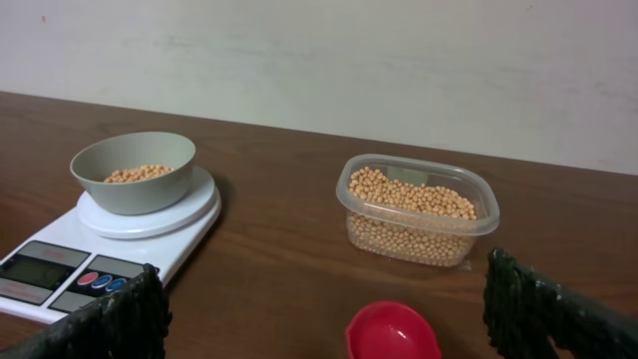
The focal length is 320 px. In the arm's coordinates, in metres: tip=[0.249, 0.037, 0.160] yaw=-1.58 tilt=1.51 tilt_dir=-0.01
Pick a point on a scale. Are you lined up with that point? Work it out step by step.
Scale: pixel (78, 259)
Spot straight below the gripper: below the image
Offset right in the image: about -0.212 m
Offset up in the image: about 0.156 m
Image right, in the arm's axes = (cos(yaw), sin(yaw)) = (cos(-1.58), sin(-1.58)) = (-0.009, -1.000)
Image up, in the arm's axes = (-sin(yaw), cos(yaw)) = (1.000, -0.009)
Move = offset right * image right + offset up * image up = -0.212 * (-0.009, -1.000) + 0.156 * (1.000, -0.009) = (0.158, 0.211) m
New position = tip + move = (0.249, 0.037) + (0.158, 0.211) = (0.407, 0.248) m
Distance to move = sqrt(0.158^2 + 0.211^2) = 0.264 m
Lined up (within 0.02 m)? 0.264 >= 0.02, so no
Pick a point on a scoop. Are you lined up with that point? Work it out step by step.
Scoop: pixel (389, 332)
Spot straight below the gripper: below the image
Offset right in the image: about 0.066 m
Offset up in the image: about 0.101 m
Image right, in the arm's axes = (cos(yaw), sin(yaw)) = (cos(-1.58), sin(-1.58)) = (-0.009, -1.000)
Image up, in the arm's axes = (-sin(yaw), cos(yaw)) = (1.000, -0.009)
Move = offset right * image right + offset up * image up = 0.066 * (-0.009, -1.000) + 0.101 * (1.000, -0.009) = (0.100, -0.067) m
New position = tip + move = (0.249, 0.037) + (0.100, -0.067) = (0.349, -0.030) m
Distance to move = sqrt(0.100^2 + (-0.067)^2) = 0.120 m
Lined up (within 0.02 m)? 0.120 >= 0.02, so no
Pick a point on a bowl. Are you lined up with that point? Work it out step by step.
Bowl: pixel (134, 150)
Spot straight below the gripper: below the image
Offset right in the image: about -0.215 m
Offset up in the image: about 0.285 m
Image right, in the arm's axes = (cos(yaw), sin(yaw)) = (cos(-1.58), sin(-1.58)) = (-0.009, -1.000)
Image up, in the arm's axes = (-sin(yaw), cos(yaw)) = (1.000, -0.009)
Move = offset right * image right + offset up * image up = -0.215 * (-0.009, -1.000) + 0.285 * (1.000, -0.009) = (0.287, 0.212) m
New position = tip + move = (0.249, 0.037) + (0.287, 0.212) = (0.536, 0.249) m
Distance to move = sqrt(0.287^2 + 0.212^2) = 0.357 m
Lined up (within 0.02 m)? 0.357 >= 0.02, so no
